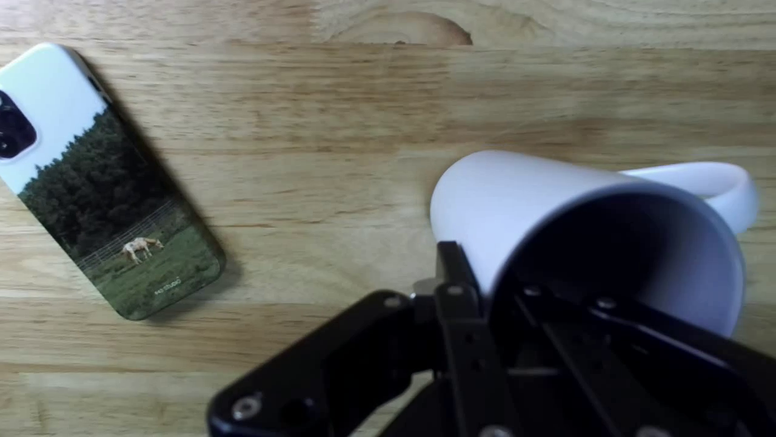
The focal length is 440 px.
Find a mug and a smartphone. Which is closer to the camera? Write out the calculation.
Mug: at (623, 232), depth ≈ 19.5 cm
Smartphone: at (82, 172), depth ≈ 24.0 cm
Depths: 19.5 < 24.0
Closer to the camera: mug
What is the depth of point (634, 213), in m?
0.185
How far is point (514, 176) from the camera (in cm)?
17.6
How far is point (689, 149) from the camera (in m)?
0.252
